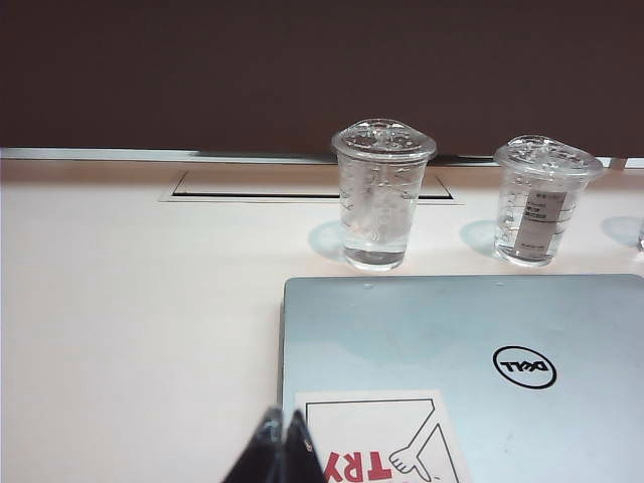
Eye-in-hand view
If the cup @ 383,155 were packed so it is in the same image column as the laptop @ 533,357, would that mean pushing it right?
yes
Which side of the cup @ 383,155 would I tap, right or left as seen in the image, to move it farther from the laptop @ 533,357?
right
